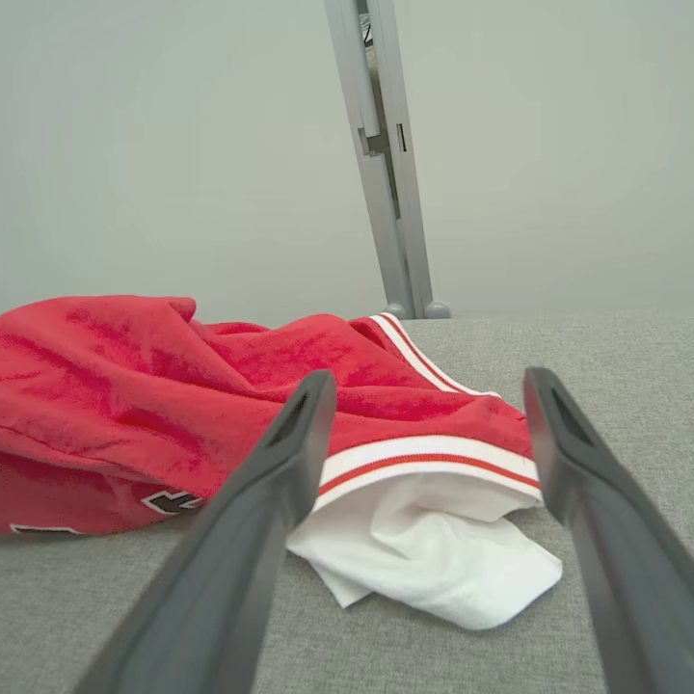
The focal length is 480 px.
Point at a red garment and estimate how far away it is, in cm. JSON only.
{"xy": [45, 420], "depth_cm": 21.1}
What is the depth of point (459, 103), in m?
0.59
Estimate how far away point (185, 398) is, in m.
0.21
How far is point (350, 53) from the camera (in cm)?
59.0
